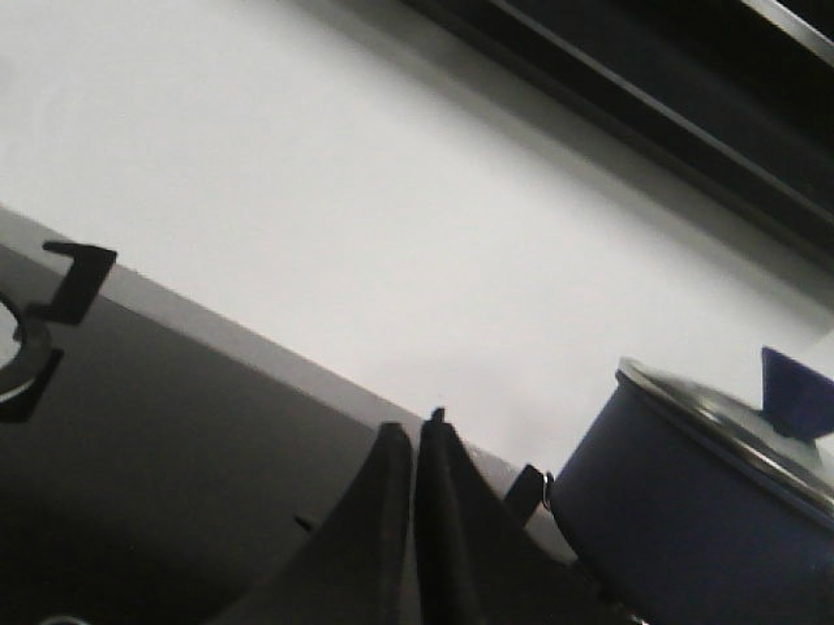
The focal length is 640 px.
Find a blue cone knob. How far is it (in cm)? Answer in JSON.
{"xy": [798, 404], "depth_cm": 31.8}
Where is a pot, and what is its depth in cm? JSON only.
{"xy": [693, 495], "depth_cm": 27.9}
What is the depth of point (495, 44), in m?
0.507
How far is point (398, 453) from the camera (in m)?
0.095
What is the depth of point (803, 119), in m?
0.545
